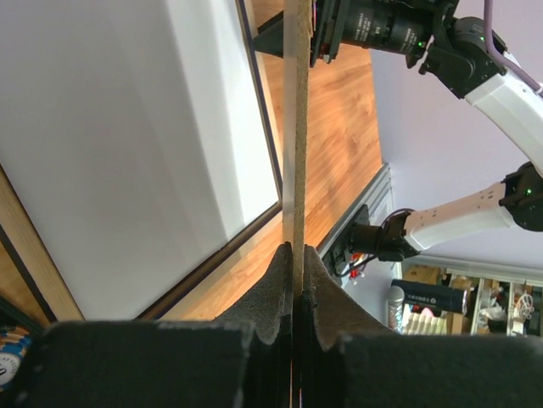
Prompt: Does point (35, 374) or point (135, 103) sit farther from the camera?
Response: Comparing how far point (35, 374) and point (135, 103) are from the camera, the farther is point (135, 103).

Prompt: Need the closer of point (203, 184) and point (117, 178) to the camera.
Response: Of the two, point (203, 184) and point (117, 178), the one nearest the camera is point (117, 178).

Prompt: what depth is point (86, 98) at
Response: The distance between the lens and point (86, 98) is 0.317 meters.

Prompt: How much distance separates the camera from point (383, 172)?
Response: Along the camera's viewing axis, point (383, 172) is 0.958 meters out.

Prompt: How far from point (35, 374) is point (117, 178)?
Response: In the real scene, point (117, 178) and point (35, 374) are separated by 0.335 meters, point to point.

Prompt: Depth reading at point (526, 77)?
Response: In camera coordinates, point (526, 77) has a depth of 0.410 meters.

